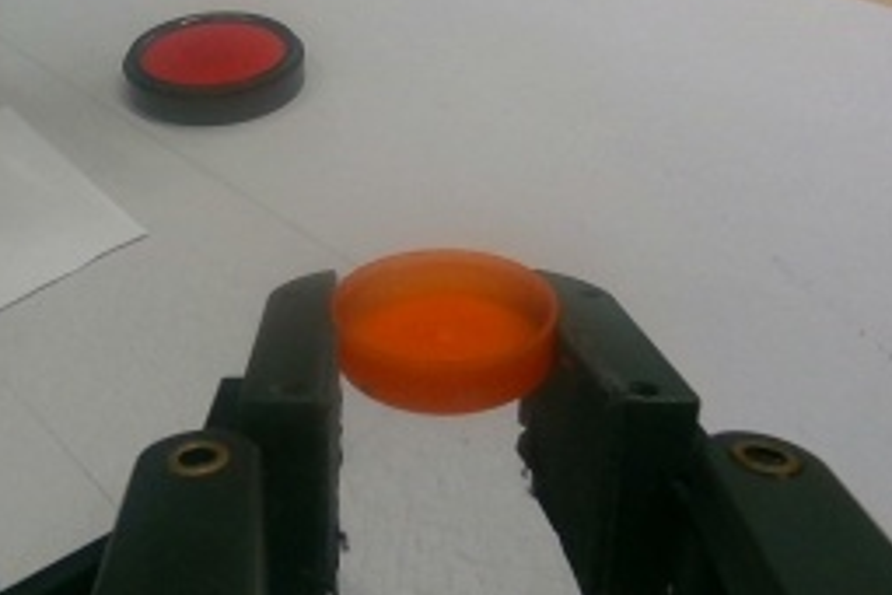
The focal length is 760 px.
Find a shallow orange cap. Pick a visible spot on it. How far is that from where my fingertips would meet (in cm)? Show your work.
Where the fingertips would meet: at (426, 337), depth ~ 11.2 cm
Shallow orange cap: at (449, 334), depth ~ 9.4 cm
Forward = object depth - fingertip depth = 9.4 - 11.2 = -1.8 cm
Right of the fingertips ~ 0.1 cm
Down from the fingertips ~ -0.1 cm
Total distance = sqrt(forward**2 + right**2 + down**2) = sqrt((-1.8)**2 + 0.1**2 + (-0.1)**2) = 1.8 cm
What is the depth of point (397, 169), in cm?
25.6
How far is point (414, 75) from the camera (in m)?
0.302
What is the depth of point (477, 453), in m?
0.173
